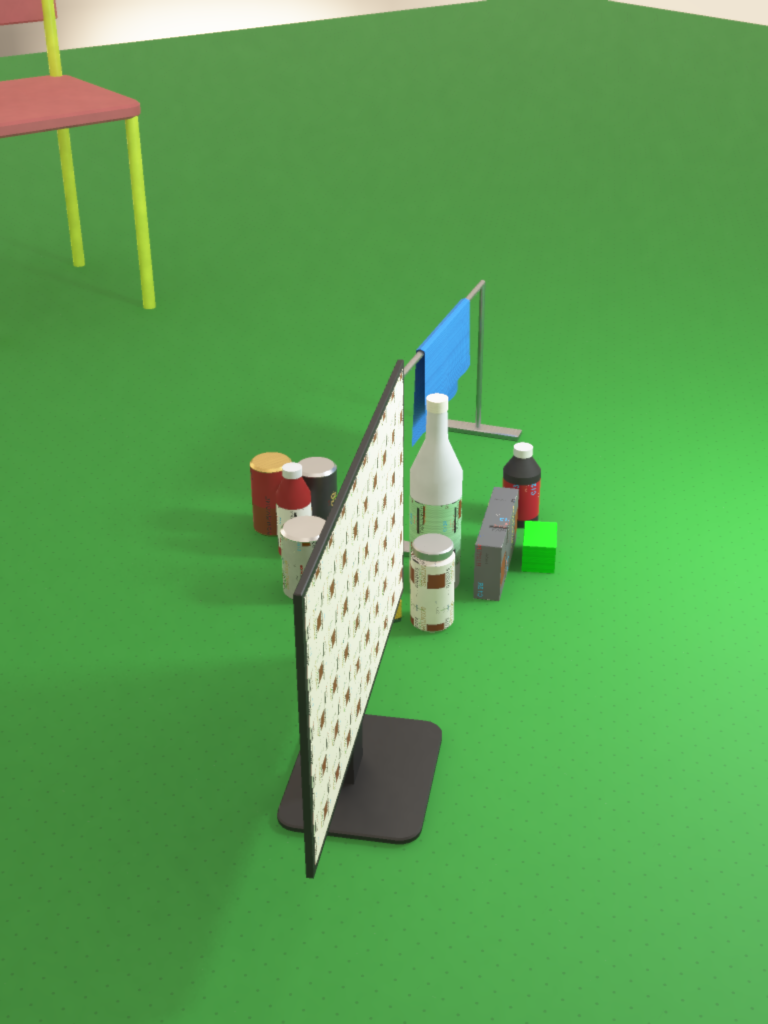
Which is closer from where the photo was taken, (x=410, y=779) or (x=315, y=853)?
(x=315, y=853)

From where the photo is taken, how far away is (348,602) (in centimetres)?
137.2

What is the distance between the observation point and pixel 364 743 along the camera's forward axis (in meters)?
1.630

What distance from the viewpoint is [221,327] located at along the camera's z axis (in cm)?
291.1

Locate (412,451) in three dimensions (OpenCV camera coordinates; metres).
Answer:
(0.051, -0.109, 2.365)

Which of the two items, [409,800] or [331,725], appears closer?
[331,725]

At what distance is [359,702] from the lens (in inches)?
58.77

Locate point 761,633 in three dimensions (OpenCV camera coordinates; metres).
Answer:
(0.534, 0.172, 1.854)

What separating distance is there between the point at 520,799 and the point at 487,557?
0.441 meters

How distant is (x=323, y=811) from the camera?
1329mm

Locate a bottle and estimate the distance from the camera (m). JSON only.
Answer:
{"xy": [524, 481], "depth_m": 2.077}

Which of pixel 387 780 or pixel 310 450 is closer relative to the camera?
pixel 387 780

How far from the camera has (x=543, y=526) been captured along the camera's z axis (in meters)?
2.028

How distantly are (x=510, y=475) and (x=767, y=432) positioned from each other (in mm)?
622

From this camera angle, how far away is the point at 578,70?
5.495 m

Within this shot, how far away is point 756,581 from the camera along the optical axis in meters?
1.975

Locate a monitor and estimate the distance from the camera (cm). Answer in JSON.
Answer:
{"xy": [349, 658], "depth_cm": 140.5}

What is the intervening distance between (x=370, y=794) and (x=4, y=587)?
732mm

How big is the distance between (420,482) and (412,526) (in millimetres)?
81
